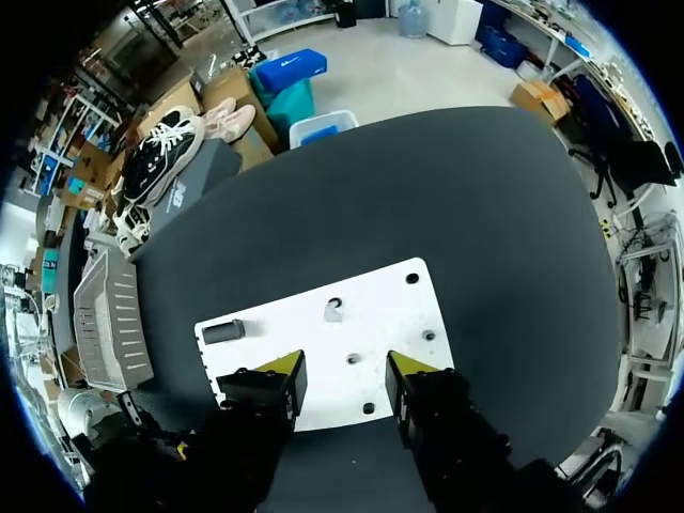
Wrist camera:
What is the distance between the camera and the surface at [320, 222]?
~0.252 m
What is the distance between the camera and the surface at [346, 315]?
~0.226 m
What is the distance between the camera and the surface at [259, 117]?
~0.766 m
